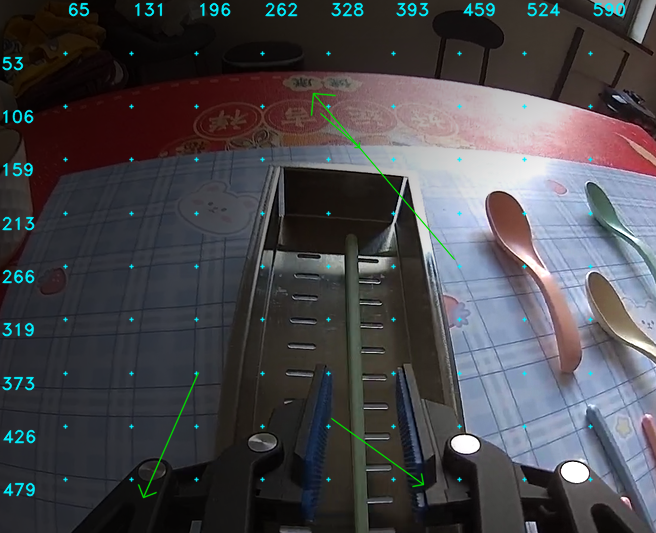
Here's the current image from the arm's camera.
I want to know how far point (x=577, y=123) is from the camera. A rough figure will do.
about 463 mm
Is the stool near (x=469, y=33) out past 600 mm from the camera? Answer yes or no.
yes
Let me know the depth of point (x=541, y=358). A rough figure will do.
about 193 mm
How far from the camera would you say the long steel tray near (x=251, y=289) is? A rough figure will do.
about 166 mm
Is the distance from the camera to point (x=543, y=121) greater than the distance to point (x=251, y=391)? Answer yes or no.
yes
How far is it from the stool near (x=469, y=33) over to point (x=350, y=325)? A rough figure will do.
about 1182 mm
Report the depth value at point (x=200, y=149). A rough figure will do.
about 315 mm
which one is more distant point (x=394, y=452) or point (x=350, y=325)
point (x=350, y=325)
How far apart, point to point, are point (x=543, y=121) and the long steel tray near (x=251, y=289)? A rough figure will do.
about 490 mm
